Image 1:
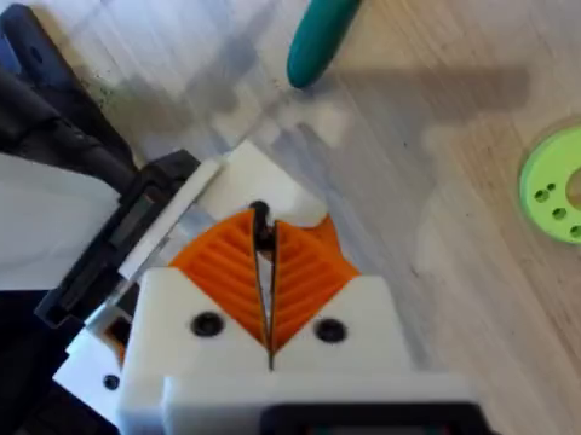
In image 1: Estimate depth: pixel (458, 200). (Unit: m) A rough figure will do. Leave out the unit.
0.37
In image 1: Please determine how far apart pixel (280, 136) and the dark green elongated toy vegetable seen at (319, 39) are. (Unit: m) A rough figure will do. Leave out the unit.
0.09
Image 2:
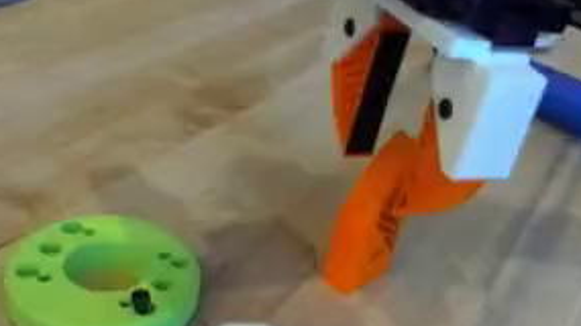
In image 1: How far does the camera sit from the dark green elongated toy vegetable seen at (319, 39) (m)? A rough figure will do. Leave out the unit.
0.32
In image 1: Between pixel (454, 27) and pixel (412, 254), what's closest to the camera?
pixel (454, 27)
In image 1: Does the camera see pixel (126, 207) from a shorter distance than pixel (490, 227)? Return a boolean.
true
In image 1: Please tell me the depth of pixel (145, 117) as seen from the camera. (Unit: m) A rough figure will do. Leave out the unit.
0.38
